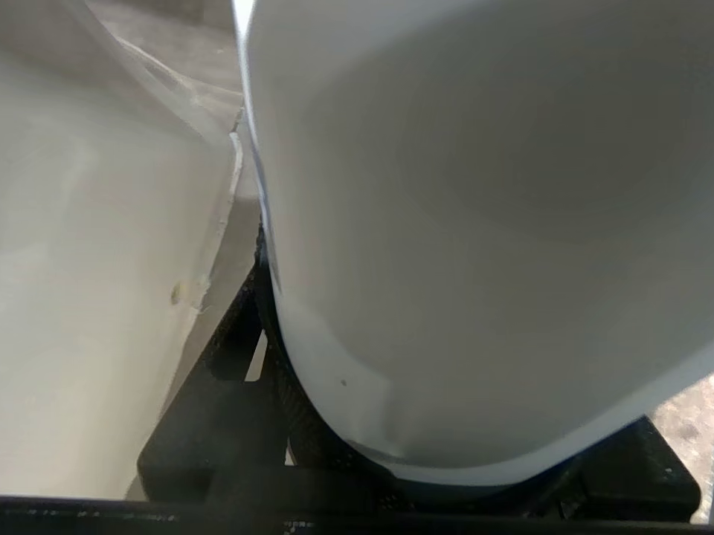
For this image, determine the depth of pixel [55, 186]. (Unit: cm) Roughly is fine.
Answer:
23
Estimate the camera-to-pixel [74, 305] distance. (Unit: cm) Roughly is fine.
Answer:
25
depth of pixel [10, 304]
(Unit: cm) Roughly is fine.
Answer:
22
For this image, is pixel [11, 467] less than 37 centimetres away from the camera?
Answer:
Yes.
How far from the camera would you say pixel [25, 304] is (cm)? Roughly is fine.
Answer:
23
